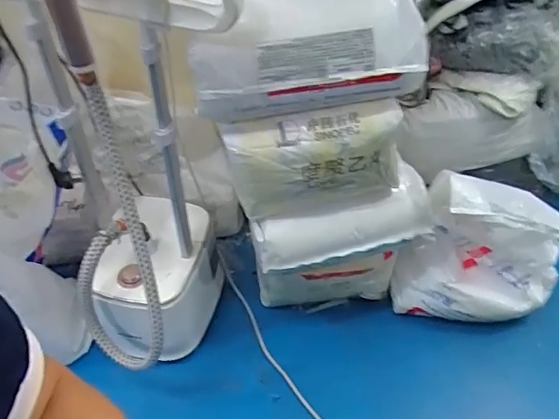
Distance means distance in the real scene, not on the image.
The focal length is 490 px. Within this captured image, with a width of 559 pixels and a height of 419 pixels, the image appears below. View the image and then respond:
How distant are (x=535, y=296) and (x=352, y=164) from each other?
59.5cm

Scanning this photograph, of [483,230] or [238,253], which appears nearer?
[483,230]

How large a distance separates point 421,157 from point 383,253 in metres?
0.231

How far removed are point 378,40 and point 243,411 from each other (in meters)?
0.780

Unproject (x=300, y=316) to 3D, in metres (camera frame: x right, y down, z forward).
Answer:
(0.053, 0.259, 1.196)

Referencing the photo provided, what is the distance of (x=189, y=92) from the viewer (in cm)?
111.0

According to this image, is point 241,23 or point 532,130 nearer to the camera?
point 241,23

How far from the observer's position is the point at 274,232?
93.7 cm

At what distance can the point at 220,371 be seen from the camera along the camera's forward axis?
107.7 centimetres

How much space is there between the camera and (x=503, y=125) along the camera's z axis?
3.336 feet

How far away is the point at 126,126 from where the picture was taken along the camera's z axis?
3.655 feet

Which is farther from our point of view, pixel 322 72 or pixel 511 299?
pixel 511 299

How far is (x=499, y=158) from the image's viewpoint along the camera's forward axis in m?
1.090

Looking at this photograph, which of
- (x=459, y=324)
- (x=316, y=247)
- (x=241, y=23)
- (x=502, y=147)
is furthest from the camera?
(x=459, y=324)

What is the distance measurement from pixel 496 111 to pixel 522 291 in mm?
420

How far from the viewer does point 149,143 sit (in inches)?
45.68

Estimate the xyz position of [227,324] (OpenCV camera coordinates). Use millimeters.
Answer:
(-120, 270, 1173)

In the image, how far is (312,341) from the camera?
121.0 cm

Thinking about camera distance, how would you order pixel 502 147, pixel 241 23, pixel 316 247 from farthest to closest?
pixel 502 147, pixel 316 247, pixel 241 23

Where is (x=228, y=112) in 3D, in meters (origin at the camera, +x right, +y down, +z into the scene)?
(-0.080, -0.154, 0.774)

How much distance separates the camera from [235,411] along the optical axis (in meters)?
1.043

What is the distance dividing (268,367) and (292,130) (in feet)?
1.835

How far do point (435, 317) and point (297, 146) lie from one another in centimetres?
60.5
